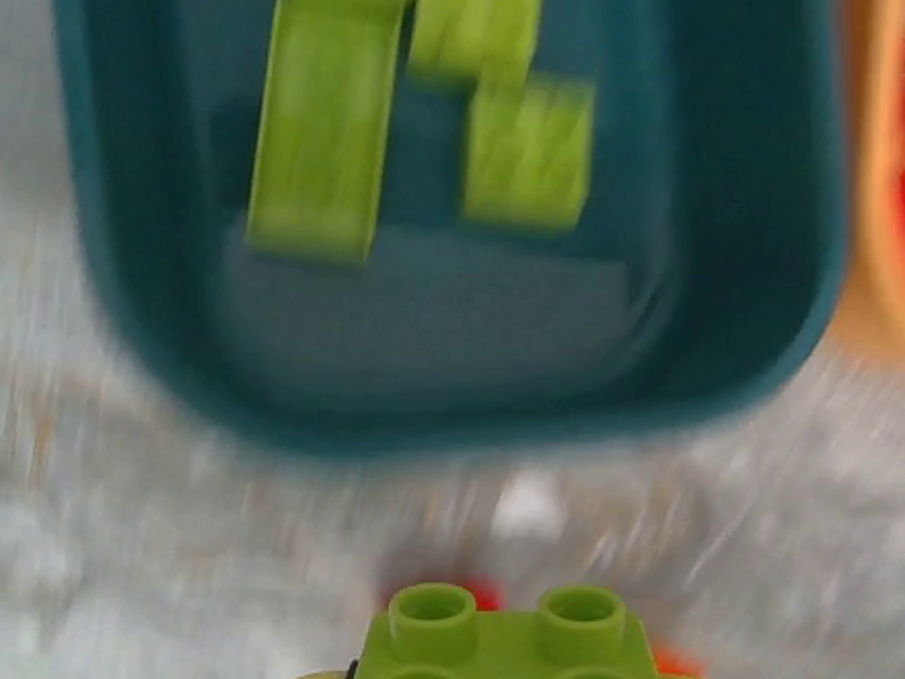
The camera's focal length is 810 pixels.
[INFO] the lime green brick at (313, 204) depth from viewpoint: 20.9 centimeters.
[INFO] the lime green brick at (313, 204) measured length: 6.4 centimeters.
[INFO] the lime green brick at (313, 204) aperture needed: 3.1 centimeters.
